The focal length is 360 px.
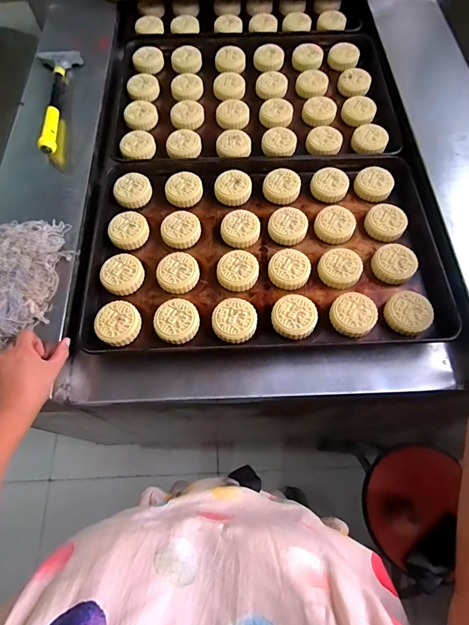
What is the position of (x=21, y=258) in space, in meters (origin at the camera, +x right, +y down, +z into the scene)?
(-0.336, -0.085, 0.570)

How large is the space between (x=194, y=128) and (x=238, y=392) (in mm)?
581

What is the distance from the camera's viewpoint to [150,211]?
2.316 feet

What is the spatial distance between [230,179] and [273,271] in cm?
22.0

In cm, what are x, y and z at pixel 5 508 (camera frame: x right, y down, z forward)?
(-78.2, 66.9, 123.4)

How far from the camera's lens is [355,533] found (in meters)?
1.21

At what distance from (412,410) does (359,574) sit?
88.4 centimetres

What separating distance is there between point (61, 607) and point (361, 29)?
1175 millimetres

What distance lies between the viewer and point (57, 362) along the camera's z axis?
53.1 cm

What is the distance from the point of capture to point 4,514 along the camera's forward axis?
122.1 cm

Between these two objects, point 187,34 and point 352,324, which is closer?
point 352,324

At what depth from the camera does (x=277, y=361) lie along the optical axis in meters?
0.60

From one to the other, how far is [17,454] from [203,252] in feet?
3.71

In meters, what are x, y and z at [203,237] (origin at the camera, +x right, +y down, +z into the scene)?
(-0.058, -0.141, 0.678)

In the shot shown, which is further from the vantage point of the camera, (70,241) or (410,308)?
(70,241)

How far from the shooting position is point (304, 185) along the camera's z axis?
0.71 metres

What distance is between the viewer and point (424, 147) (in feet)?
2.43

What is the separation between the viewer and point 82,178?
0.69m

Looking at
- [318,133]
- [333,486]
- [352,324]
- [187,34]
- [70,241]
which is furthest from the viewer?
[333,486]

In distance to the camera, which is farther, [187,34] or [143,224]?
[187,34]

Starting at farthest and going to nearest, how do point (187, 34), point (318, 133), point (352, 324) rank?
point (187, 34) → point (318, 133) → point (352, 324)

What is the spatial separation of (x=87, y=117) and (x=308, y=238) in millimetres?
532

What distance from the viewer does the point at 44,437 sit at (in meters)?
1.34
